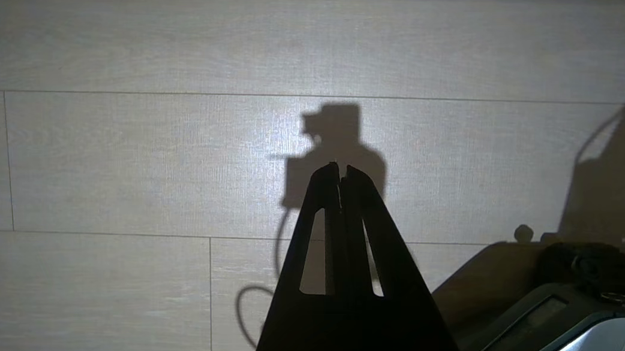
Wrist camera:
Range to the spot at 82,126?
Roughly 53 centimeters.
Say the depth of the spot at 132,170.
Roughly 53 centimeters.
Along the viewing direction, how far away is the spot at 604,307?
Roughly 31 centimeters.
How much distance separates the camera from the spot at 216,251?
Roughly 54 centimeters.
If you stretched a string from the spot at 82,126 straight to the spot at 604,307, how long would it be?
Roughly 62 centimeters.
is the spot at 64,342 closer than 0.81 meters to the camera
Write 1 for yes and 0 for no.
1
